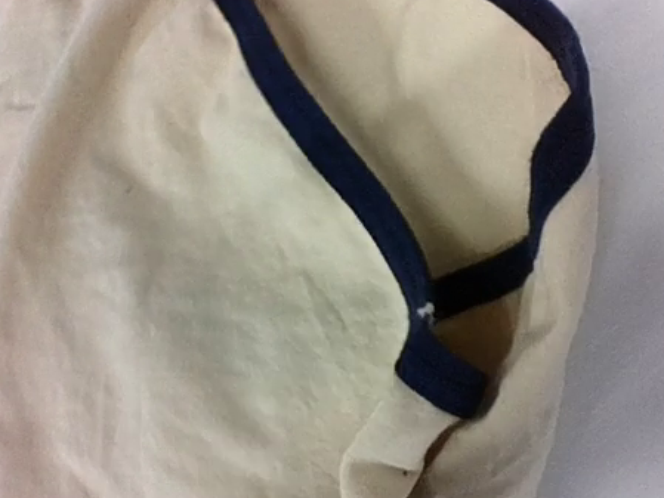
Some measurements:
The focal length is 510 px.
The surface at (615, 364) sits 9.5 centimeters from the camera.
The distance from the camera to the surface at (352, 445) is 9.6 centimeters.
The direct distance between the surface at (516, 232) and the surface at (587, 167) works out to 2.2 centimeters.
Relative to the camera, the surface at (516, 232) sits at a depth of 9.7 centimeters.
From the lens, the surface at (209, 265) is about 10.7 centimeters away.
The camera is separated from the surface at (30, 346) by 11.6 centimeters.
The surface at (330, 303) has a depth from the camera of 10.2 centimeters.
The camera sees the surface at (587, 167) at a depth of 9.8 centimeters.
